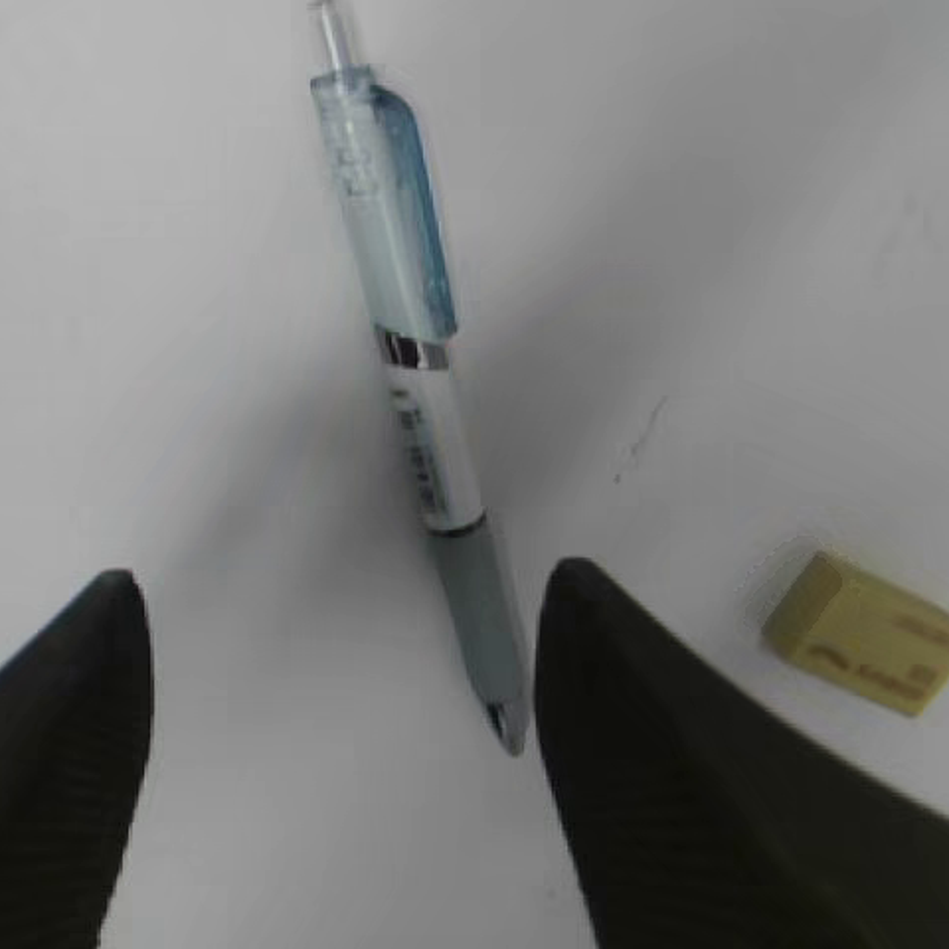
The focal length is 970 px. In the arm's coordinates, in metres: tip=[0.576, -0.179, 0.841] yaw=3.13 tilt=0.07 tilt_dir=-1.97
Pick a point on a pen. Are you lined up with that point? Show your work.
Pen: at (374, 143)
Going straight down, the gripper lands at: (331, 448)
Error right in the image ≈ 0.007 m
Error up in the image ≈ 0.056 m
Image right, in the arm's axes = (cos(yaw), sin(yaw)) = (cos(3.13), sin(3.13)) = (-1.000, 0.012)
Image up, in the arm's axes = (-sin(yaw), cos(yaw)) = (-0.012, -1.000)
Move = error right × image right + error up × image up = 0.007 × (-1.000, 0.012) + 0.056 × (-0.012, -1.000) = (-0.008, -0.056) m
Target = tip + move = (0.576, -0.179) + (-0.008, -0.056) = (0.568, -0.235) m
Length of the move = √((-0.008)² + (-0.056)²) = 0.057 m
Lined up (within 0.02 m)? 0.057 ≥ 0.02, so no
